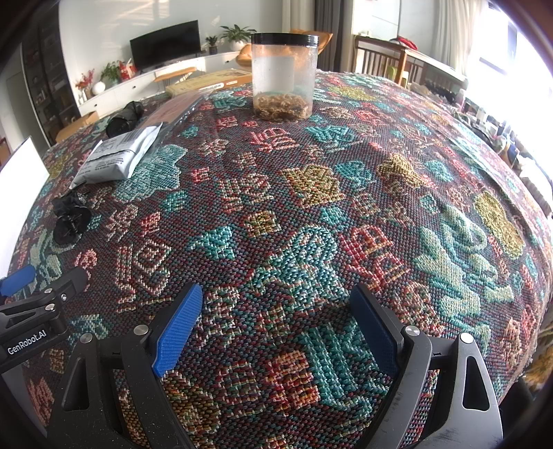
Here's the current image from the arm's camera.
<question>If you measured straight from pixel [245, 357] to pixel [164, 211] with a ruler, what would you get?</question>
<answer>About 13 centimetres</answer>
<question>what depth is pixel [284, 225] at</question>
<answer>About 15 centimetres</answer>
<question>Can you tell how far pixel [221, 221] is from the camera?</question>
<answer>About 15 centimetres</answer>
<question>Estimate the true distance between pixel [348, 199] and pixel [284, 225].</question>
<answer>About 6 centimetres</answer>
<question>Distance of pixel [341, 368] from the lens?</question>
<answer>About 9 centimetres</answer>
